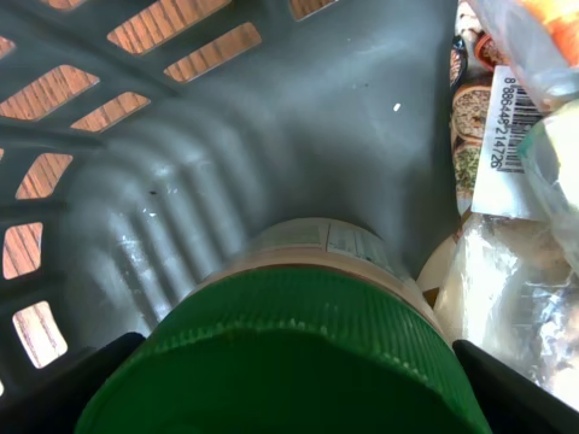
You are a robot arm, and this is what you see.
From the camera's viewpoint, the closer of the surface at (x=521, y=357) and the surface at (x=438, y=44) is the surface at (x=521, y=357).
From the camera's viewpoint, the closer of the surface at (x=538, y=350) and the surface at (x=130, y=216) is the surface at (x=538, y=350).
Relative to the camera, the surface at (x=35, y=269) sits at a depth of 12.6 centimetres.
